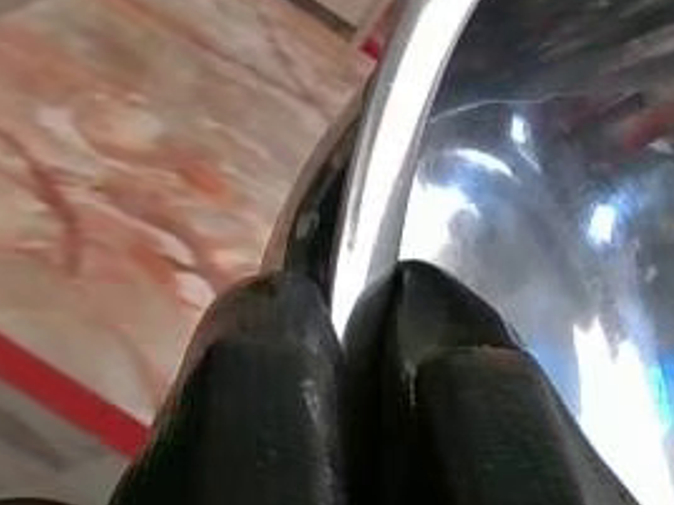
* **depth of the surface at (386, 101):** 3.8 inches
* **viewer distance to the surface at (627, 287):** 8.1 inches
* **distance from camera to the surface at (479, 315):** 3.5 inches
* **the surface at (592, 204) depth:** 7.8 inches
